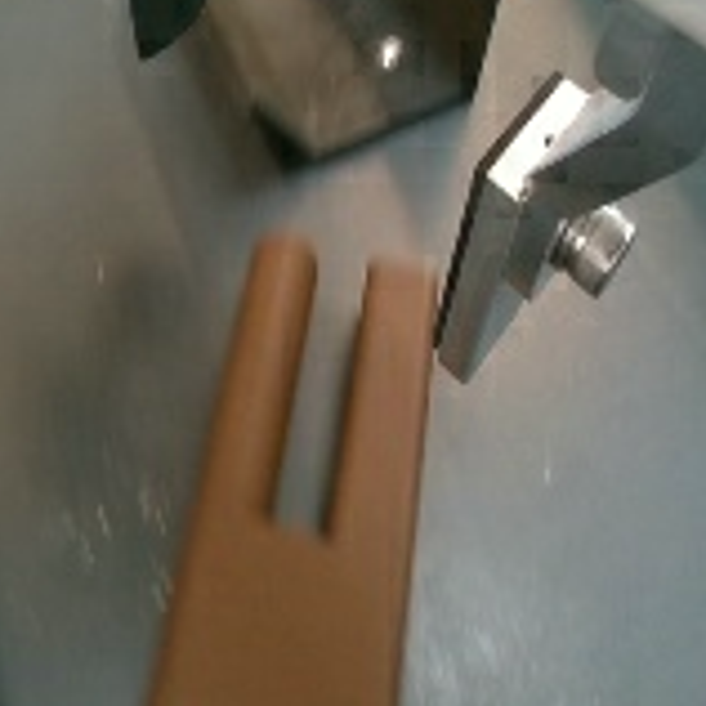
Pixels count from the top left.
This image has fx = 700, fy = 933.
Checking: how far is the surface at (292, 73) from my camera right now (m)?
0.284 m
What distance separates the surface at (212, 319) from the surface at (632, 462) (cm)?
14.2 cm
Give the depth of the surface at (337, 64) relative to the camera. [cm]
28.9 cm
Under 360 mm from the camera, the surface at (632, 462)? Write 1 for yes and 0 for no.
1
